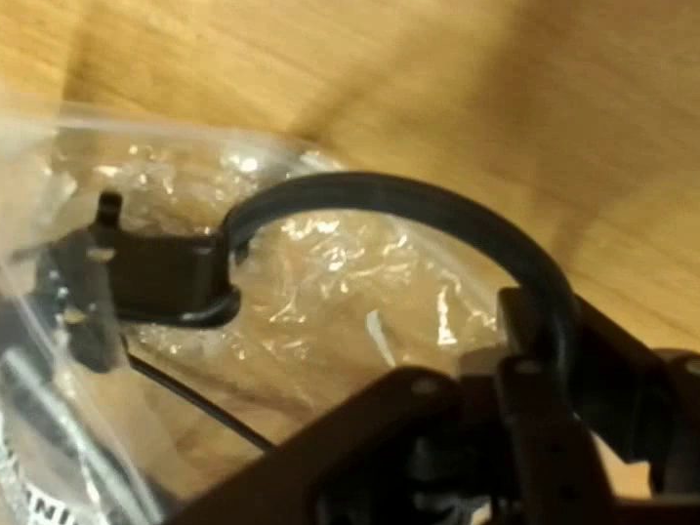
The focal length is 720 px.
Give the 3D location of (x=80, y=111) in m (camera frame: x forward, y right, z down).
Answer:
(0.211, -0.074, -0.042)

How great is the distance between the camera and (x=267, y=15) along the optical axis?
0.613 feet

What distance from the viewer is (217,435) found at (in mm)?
277

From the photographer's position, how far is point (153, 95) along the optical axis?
8.10 inches

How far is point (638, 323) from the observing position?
0.725 ft

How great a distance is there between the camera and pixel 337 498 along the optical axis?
96 mm

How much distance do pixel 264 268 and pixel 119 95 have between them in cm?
6.6

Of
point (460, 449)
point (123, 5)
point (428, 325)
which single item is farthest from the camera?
point (428, 325)

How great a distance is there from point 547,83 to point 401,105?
0.128ft

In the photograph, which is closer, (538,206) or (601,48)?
(601,48)

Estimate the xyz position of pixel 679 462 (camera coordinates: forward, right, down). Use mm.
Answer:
(94, 45, 28)

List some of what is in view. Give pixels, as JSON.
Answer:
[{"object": "cable", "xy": [388, 191]}, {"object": "thin black wire", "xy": [199, 402]}]

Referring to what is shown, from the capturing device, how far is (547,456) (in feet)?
0.30

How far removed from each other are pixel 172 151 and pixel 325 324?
7.4 centimetres

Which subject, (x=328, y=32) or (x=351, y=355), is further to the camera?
(x=351, y=355)

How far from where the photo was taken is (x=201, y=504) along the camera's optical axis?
0.308ft

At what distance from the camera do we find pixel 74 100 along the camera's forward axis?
0.21 meters

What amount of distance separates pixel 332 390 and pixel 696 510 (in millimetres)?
179
